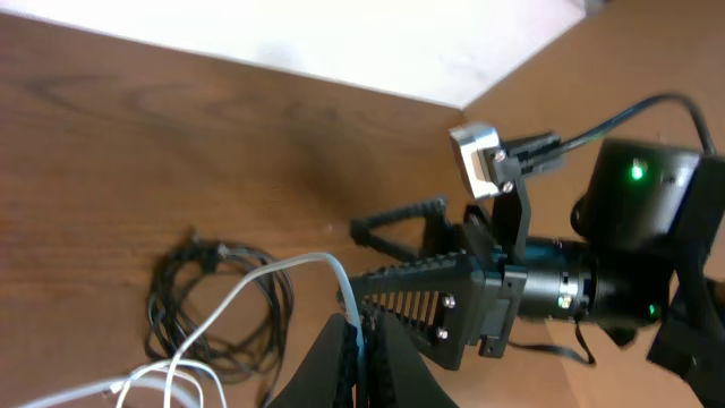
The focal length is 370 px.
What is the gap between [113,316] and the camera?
1.259 ft

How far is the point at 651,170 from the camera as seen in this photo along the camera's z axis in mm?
204

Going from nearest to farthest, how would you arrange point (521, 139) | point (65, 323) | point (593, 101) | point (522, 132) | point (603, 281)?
point (521, 139) < point (603, 281) < point (65, 323) < point (593, 101) < point (522, 132)

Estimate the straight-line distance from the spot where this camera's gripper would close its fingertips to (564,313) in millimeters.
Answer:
189

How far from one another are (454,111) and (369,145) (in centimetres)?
37.9

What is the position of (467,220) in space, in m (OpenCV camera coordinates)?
(0.077, 0.012, 0.278)

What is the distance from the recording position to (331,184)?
63.7 centimetres

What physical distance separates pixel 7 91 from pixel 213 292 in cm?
31.9

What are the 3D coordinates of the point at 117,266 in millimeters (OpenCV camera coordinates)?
(-275, 69, 403)

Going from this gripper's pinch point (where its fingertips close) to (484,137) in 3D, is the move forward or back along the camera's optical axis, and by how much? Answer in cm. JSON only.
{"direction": "forward", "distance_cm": 10.9}

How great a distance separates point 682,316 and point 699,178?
76 mm

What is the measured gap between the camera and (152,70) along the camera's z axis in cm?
51.8

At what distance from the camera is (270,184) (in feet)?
1.84

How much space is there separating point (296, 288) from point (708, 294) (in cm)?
43.6

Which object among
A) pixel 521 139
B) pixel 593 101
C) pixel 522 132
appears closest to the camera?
pixel 521 139

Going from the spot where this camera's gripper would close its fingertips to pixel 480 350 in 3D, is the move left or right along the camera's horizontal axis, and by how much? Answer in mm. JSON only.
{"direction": "right", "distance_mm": 69}

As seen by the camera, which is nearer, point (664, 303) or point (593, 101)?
point (664, 303)

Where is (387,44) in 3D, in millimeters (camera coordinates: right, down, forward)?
(42, -299, 687)

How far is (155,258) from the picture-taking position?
429mm

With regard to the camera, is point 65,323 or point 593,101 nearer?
point 65,323

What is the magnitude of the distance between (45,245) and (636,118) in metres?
0.92

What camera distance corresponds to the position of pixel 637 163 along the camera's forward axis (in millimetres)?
207

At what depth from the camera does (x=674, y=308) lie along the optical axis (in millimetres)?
205

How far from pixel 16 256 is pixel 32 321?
0.07 meters

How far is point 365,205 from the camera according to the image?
2.176 feet

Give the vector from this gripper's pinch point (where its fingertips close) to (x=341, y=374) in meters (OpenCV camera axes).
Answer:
(-0.004, -0.002, -0.026)

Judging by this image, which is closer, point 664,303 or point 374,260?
point 664,303
